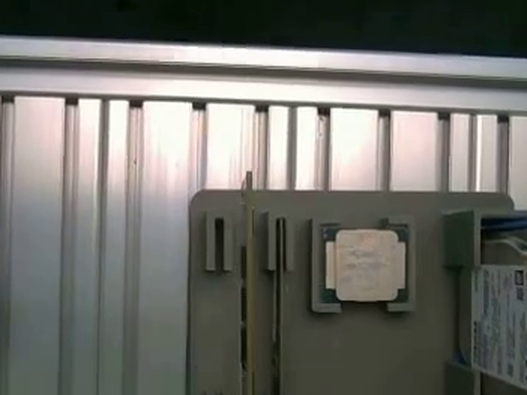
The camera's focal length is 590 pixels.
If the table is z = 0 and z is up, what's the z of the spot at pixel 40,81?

0.0cm

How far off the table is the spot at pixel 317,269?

1.8cm

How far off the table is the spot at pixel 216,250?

1.7cm

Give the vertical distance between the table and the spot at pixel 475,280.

3.9cm

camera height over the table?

37.4cm

